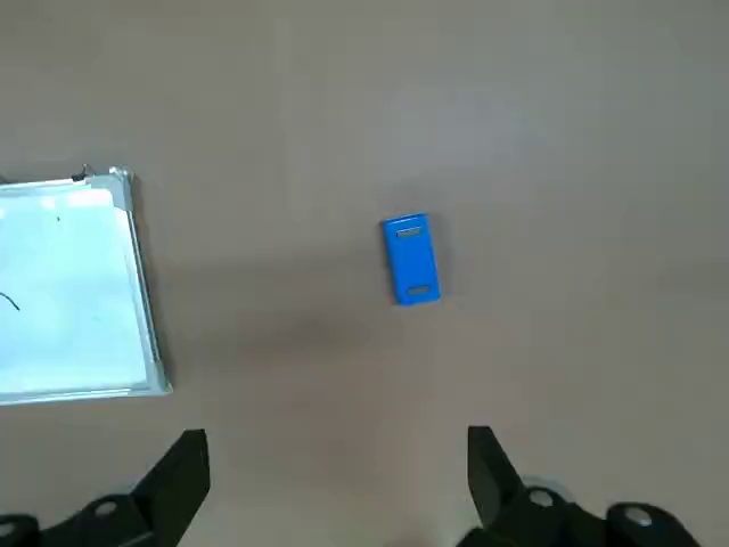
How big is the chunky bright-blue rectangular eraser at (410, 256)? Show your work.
Physical span ≈ 10.8 cm
Edge pixels: (404, 217), (419, 303)
Span in the image = sqrt((419 - 404)^2 + (303 - 217)^2) = 87 px
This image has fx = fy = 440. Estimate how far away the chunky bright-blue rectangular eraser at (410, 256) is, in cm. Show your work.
Distance from the camera = focal length * physical span / span in the image = 440 * 10.8 / 87 = 54.6 cm
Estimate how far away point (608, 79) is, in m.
0.520
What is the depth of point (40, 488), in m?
0.644
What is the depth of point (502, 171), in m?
0.543
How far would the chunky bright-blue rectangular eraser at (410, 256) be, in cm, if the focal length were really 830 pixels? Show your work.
Distance from the camera = focal length * physical span / span in the image = 830 * 10.8 / 87 = 103.0 cm
